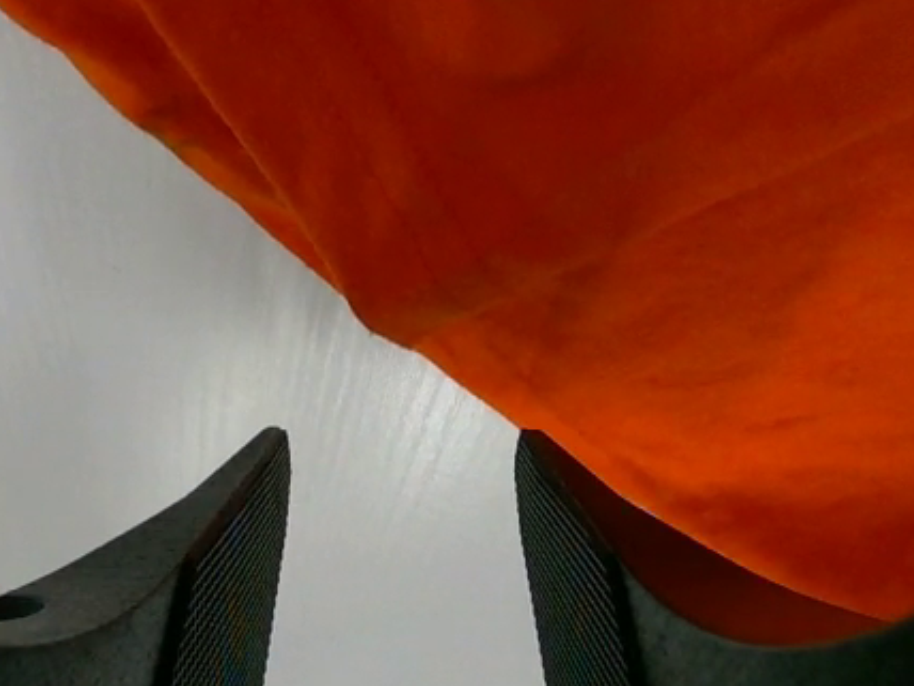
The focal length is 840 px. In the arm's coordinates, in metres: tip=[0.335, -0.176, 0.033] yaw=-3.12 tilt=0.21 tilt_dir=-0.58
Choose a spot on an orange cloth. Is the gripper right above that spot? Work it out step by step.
Orange cloth: pixel (695, 135)
Spot straight below the gripper: (419, 366)
Error right in the image ≈ 0.039 m
Error up in the image ≈ 0.057 m
Image right, in the arm's axes = (cos(yaw), sin(yaw)) = (cos(-3.12), sin(-3.12)) = (-1.000, -0.022)
Image up, in the arm's axes = (-sin(yaw), cos(yaw)) = (0.022, -1.000)
Move = error right · image right + error up · image up = 0.039 · (-1.000, -0.022) + 0.057 · (0.022, -1.000) = (-0.038, -0.058) m
Target = tip + move = (0.335, -0.176) + (-0.038, -0.058) = (0.297, -0.234) m
Length of the move = √((-0.038)² + (-0.058)²) = 0.069 m
Lined up (within 0.02 m)? 0.069 ≥ 0.02, so no
